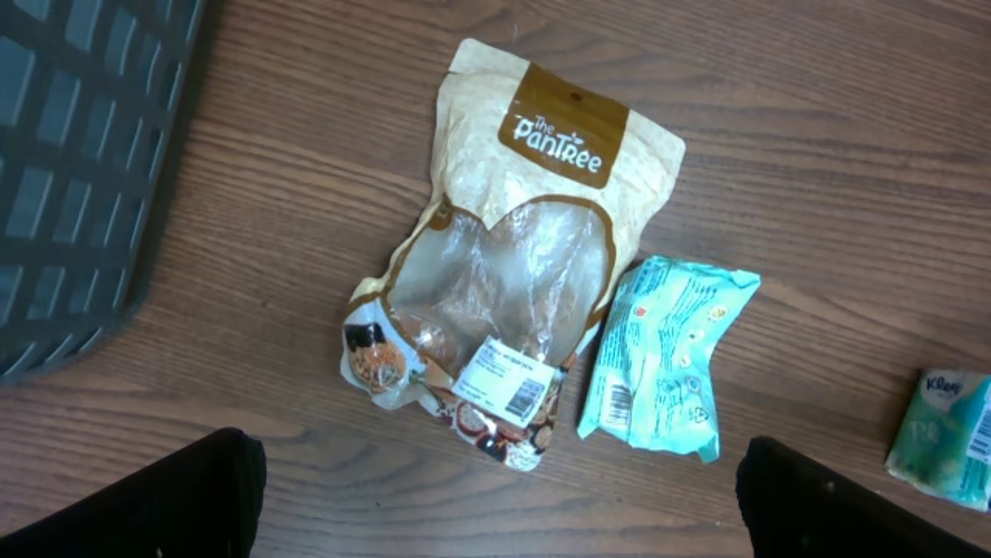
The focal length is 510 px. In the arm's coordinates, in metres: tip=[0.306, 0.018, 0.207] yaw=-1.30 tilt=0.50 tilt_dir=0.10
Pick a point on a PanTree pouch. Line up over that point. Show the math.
PanTree pouch: at (469, 326)
Where the gripper would land: (463, 354)
Offset right in the image ≈ 0.003 m
Offset up in the image ≈ 0.016 m
Image right, in the arm's axes = (cos(yaw), sin(yaw)) = (cos(-1.30), sin(-1.30)) = (0.267, -0.964)
Image up, in the arm's axes = (-sin(yaw), cos(yaw)) = (0.964, 0.267)
Move = offset right × image right + offset up × image up = 0.003 × (0.267, -0.964) + 0.016 × (0.964, 0.267) = (0.016, 0.001) m
Target = tip + move = (0.306, 0.018) + (0.016, 0.001) = (0.322, 0.019) m
Distance to move = √(0.016² + 0.001²) = 0.016 m
Lined up before the move (within 0.02 m)? 0.016 < 0.02, so yes
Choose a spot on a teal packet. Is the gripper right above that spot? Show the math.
Teal packet: at (678, 303)
Where the gripper would land: (463, 354)
Offset right in the image ≈ 0.123 m
Offset up in the image ≈ 0.030 m
Image right, in the arm's axes = (cos(yaw), sin(yaw)) = (cos(-1.30), sin(-1.30)) = (0.267, -0.964)
Image up, in the arm's axes = (-sin(yaw), cos(yaw)) = (0.964, 0.267)
Move = offset right × image right + offset up × image up = 0.123 × (0.267, -0.964) + 0.030 × (0.964, 0.267) = (0.062, -0.111) m
Target = tip + move = (0.306, 0.018) + (0.062, -0.111) = (0.368, -0.093) m
Distance to move = √(0.062² + (-0.111)²) = 0.127 m
Lined up (within 0.02 m)? 0.127 ≥ 0.02, so no
